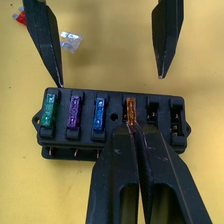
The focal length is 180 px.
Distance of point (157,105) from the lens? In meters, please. about 0.118 meters
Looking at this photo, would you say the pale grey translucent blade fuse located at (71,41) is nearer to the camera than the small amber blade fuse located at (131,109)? no
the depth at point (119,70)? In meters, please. about 0.155 meters
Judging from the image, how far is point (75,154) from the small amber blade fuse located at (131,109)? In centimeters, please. about 4.7 centimeters
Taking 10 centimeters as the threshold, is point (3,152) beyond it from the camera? yes
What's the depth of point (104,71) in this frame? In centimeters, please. about 15.4 centimeters
